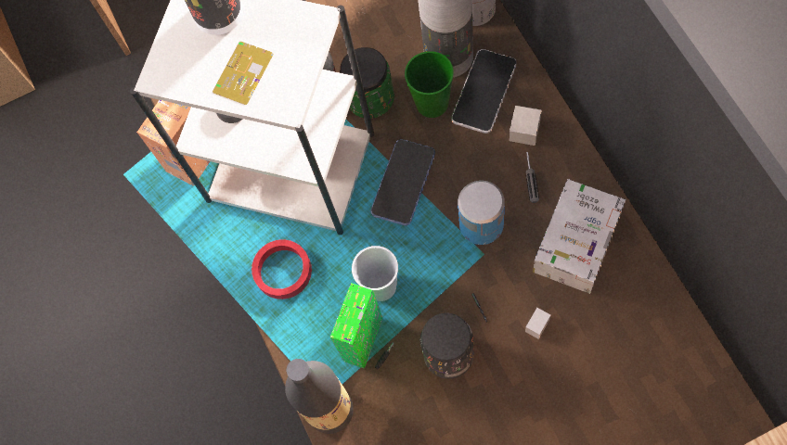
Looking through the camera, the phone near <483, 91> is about 1.82 m away.
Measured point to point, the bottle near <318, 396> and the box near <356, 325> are 0.13 m apart.
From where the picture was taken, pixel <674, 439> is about 1.59 m away.
